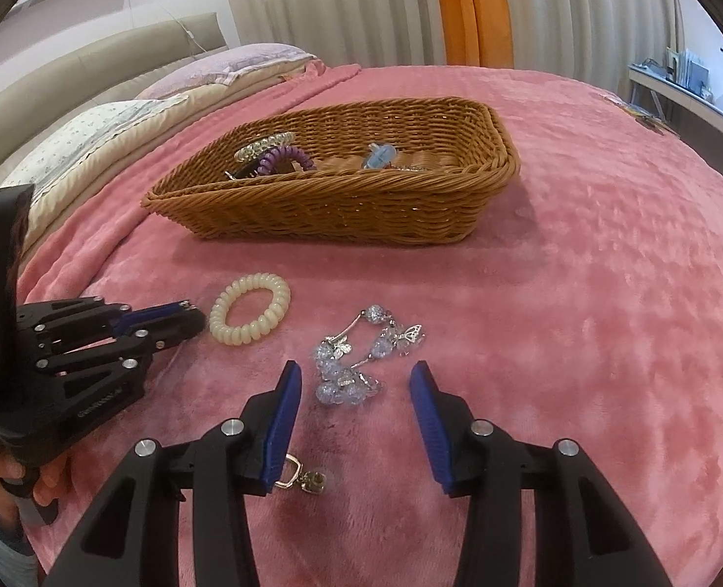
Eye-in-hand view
(1) Give the 3D distance separating pixel [470, 118] and pixel [537, 99].
Solution: Pixel [537, 99] lies at a distance from pixel [470, 118] of about 44.0 centimeters.
(2) How far is pixel [534, 379] from where the picture was taken?
Solution: From where the picture was taken, pixel [534, 379] is about 11.4 centimeters away.
(3) how far is pixel [534, 379] from pixel [446, 529] in real life
Solution: Measured point to point, pixel [446, 529] and pixel [534, 379] are 7.3 centimeters apart.
(4) How much distance separates the camera from pixel [447, 423]?
Solution: Seen from the camera, pixel [447, 423] lies at a depth of 7.9 centimeters.
(5) How far apart, point to point, are pixel [447, 423] and pixel [469, 283]?
Solution: In the real scene, pixel [447, 423] and pixel [469, 283] are separated by 9.6 centimeters, point to point.
(6) In terms of depth, which comes first from the camera: pixel [449, 98] or pixel [446, 529]?
Solution: Of pixel [449, 98] and pixel [446, 529], the shallower in depth is pixel [446, 529].
